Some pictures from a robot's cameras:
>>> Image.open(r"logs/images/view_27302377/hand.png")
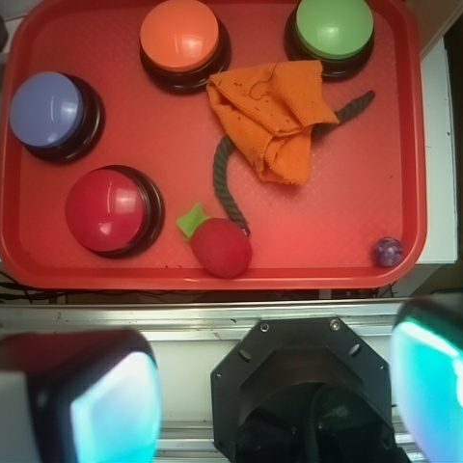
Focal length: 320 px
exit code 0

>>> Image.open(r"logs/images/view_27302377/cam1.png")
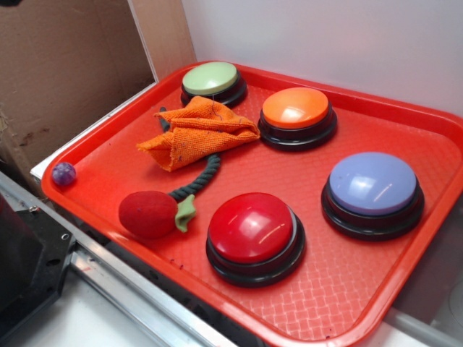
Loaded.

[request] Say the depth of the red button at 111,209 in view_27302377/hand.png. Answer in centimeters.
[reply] 27.0 centimetres
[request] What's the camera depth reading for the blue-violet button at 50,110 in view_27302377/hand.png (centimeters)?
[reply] 27.6 centimetres
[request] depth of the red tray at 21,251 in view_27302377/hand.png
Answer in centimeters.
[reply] 30.2 centimetres
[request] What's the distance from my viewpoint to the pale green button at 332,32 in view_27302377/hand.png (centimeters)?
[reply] 26.9 centimetres
